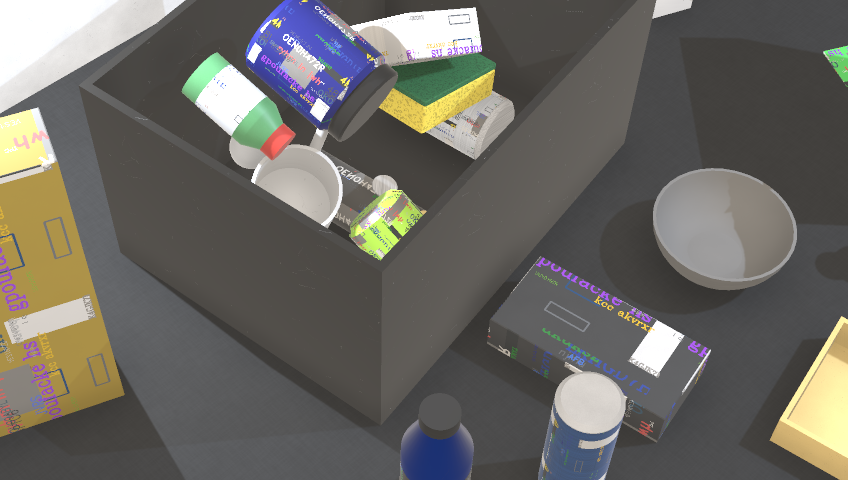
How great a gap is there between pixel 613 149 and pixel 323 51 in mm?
349

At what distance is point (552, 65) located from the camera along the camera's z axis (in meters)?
1.306

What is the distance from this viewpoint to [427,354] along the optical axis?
113.6cm

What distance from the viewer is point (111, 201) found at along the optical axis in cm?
116.3

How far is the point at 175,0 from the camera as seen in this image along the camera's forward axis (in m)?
1.493

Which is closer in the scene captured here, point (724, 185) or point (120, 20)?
point (724, 185)

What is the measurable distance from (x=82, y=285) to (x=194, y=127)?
254 mm

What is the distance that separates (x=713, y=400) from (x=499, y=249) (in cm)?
22.5

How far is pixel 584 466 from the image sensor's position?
3.349 feet

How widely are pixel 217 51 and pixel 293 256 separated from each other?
25.5 centimetres

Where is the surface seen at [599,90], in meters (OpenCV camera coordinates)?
(0.154, -0.131, 1.170)

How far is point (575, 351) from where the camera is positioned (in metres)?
1.130

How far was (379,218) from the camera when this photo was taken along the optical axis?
3.679ft

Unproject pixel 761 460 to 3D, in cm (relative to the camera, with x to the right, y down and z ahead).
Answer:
(28.2, 18.4, 111.7)

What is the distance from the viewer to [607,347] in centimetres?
113.3

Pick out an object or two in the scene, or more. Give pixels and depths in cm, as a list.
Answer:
- jar (320, 66): 108.9 cm
- bottle (437, 443): 94.7 cm

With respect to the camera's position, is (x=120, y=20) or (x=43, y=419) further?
(x=120, y=20)

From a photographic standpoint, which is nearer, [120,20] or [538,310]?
[538,310]
